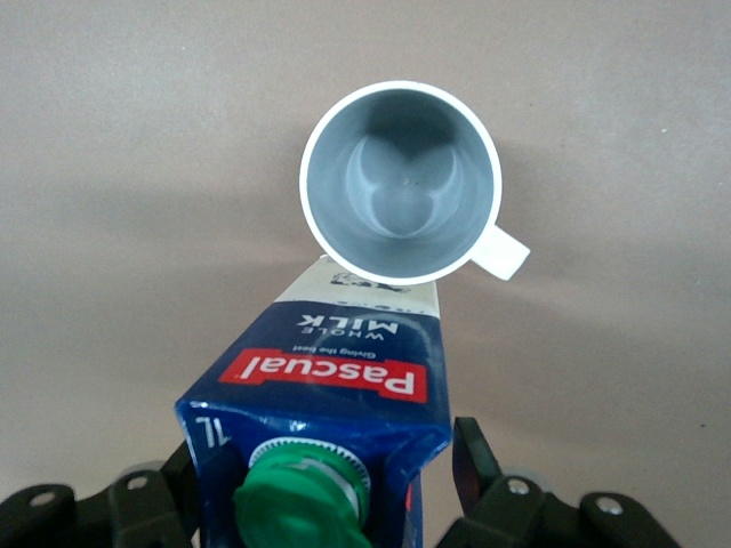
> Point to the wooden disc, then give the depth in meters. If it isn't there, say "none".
none
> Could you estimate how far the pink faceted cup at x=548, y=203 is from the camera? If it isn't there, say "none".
none
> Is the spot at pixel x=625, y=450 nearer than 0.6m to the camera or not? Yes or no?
yes
